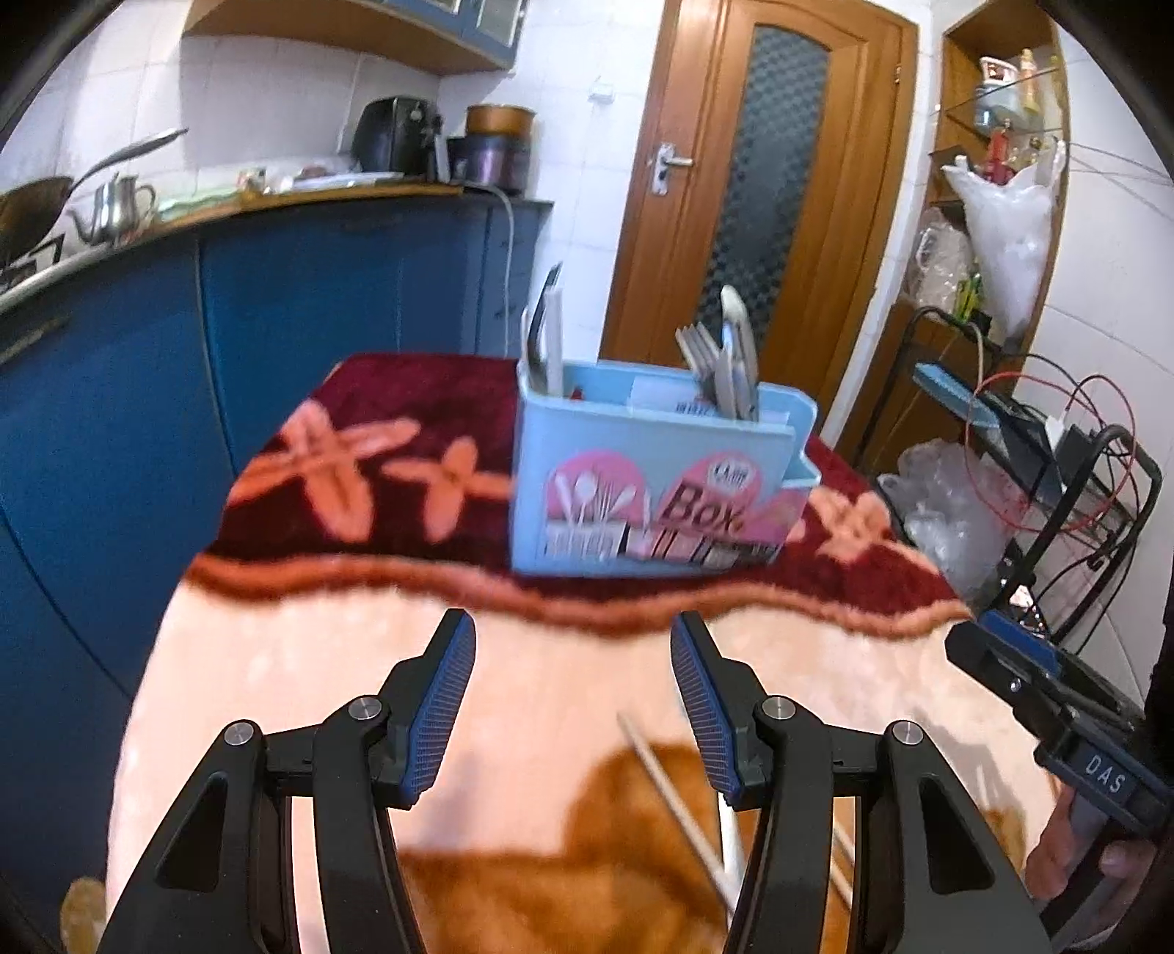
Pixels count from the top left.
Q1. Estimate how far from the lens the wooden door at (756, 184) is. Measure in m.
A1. 1.060 metres

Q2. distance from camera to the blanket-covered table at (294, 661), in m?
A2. 0.178 metres

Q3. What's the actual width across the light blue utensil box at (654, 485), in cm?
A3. 12.5 centimetres

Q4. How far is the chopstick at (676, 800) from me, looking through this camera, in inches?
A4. 6.2 inches

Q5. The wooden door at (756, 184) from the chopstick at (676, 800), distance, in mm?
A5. 1511 millimetres

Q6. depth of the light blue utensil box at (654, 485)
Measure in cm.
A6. 22.9 centimetres

